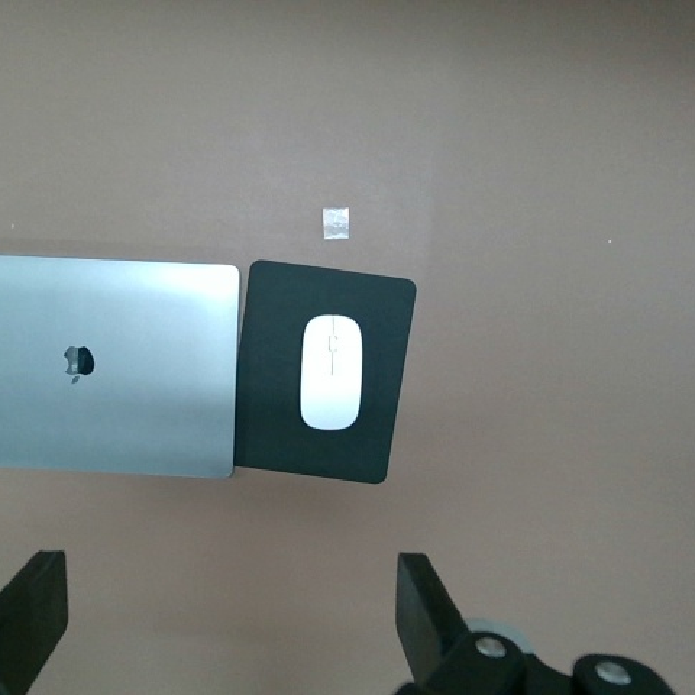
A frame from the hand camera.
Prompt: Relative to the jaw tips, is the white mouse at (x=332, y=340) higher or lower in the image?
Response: Higher

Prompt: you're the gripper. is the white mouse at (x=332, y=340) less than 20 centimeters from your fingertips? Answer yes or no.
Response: No

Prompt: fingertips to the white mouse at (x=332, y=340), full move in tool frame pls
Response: 7.2 centimeters to the right, then 4.1 centimeters up, then 38.8 centimeters forward

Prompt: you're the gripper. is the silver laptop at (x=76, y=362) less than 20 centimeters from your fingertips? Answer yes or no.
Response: No

